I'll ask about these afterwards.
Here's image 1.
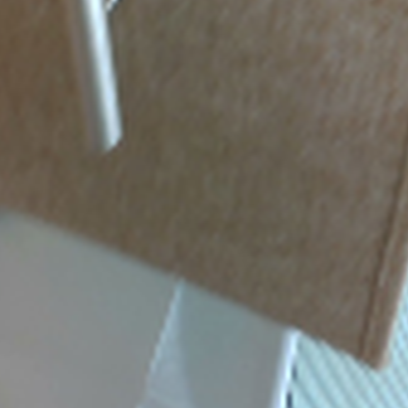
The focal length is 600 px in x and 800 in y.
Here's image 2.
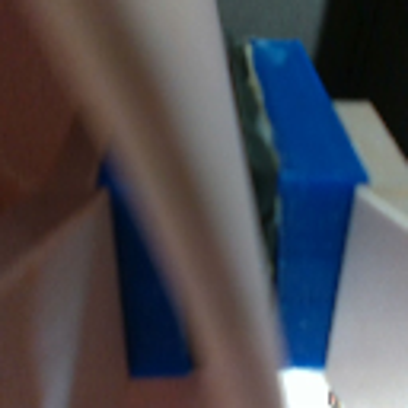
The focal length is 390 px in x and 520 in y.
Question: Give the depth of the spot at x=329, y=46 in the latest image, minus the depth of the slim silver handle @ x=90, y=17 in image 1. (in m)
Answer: 0.464 m

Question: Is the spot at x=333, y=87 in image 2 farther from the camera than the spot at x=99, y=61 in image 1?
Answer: Yes

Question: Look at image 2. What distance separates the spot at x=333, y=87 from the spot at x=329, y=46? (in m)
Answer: 0.049 m

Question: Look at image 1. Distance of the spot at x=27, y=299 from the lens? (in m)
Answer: 0.624 m

